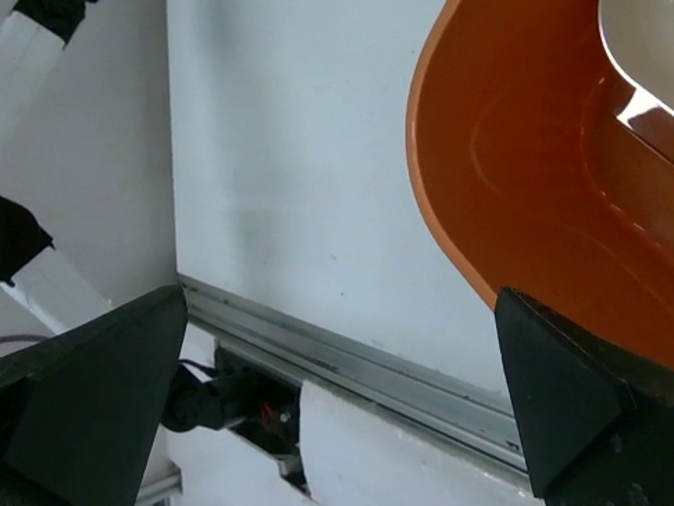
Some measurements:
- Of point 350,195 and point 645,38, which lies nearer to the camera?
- Point 645,38
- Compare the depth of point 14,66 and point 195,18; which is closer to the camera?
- Point 14,66
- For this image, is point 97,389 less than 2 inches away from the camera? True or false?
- False
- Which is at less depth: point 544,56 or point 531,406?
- Point 531,406
